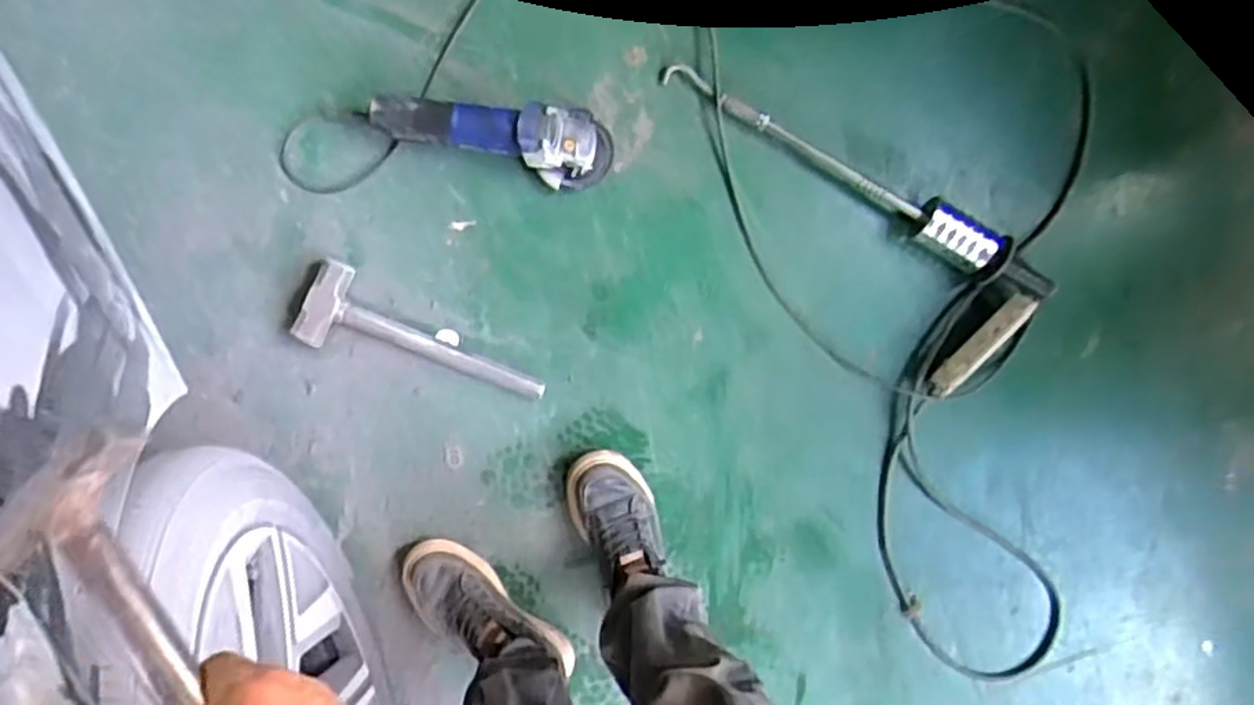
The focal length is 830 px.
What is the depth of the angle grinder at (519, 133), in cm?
100.3
